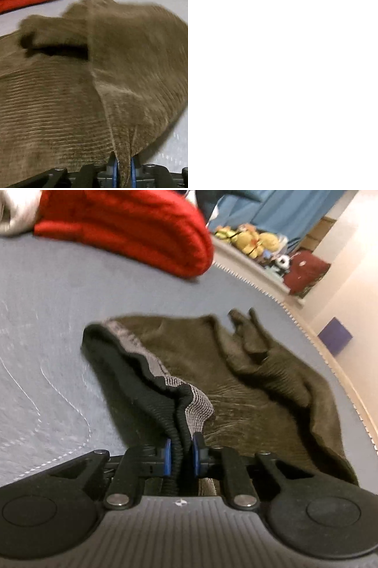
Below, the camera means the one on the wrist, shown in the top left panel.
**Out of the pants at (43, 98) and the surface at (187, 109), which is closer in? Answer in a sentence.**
From the camera's viewpoint, the closer of the pants at (43, 98) and the surface at (187, 109) is the surface at (187, 109).

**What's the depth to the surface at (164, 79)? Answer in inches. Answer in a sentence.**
Relative to the camera, the surface at (164, 79) sits at a depth of 8.4 in.

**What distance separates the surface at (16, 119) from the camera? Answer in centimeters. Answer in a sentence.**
The camera sees the surface at (16, 119) at a depth of 21.9 cm.

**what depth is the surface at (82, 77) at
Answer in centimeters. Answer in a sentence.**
The surface at (82, 77) lies at roughly 26.0 cm from the camera.

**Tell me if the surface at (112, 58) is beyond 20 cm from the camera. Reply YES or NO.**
YES.

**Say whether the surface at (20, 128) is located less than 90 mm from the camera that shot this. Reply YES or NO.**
NO.

